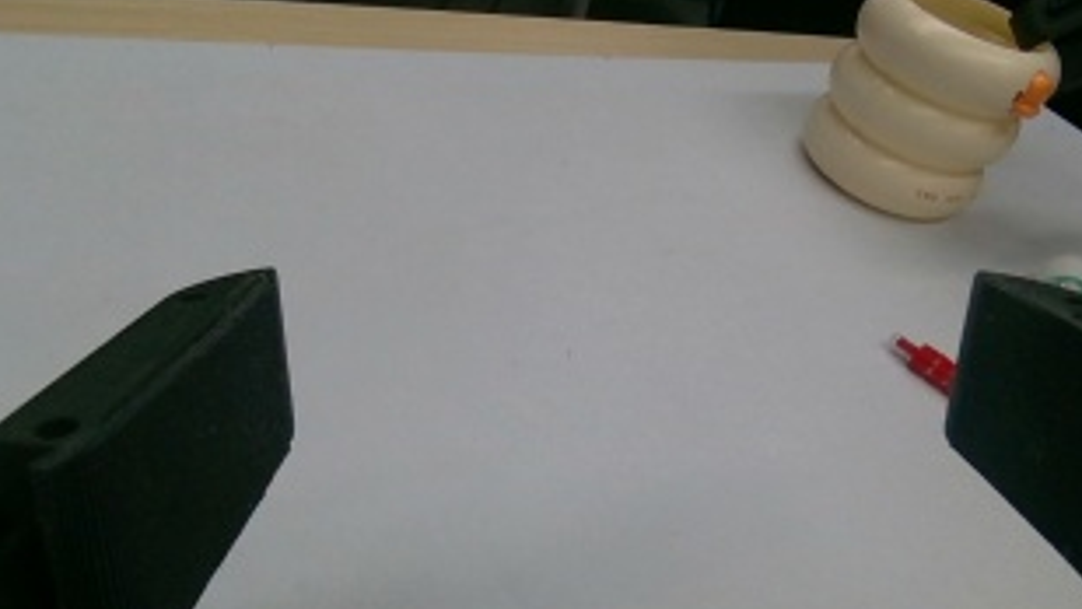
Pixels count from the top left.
The real-world width of the pen holder is close to 9.7 centimeters.
Seen from the camera, of the red pen and the pen holder the further one is the pen holder.
distance from the pen holder located at column 922, row 106 to the red pen located at column 922, row 358 is roughly 13.7 centimeters
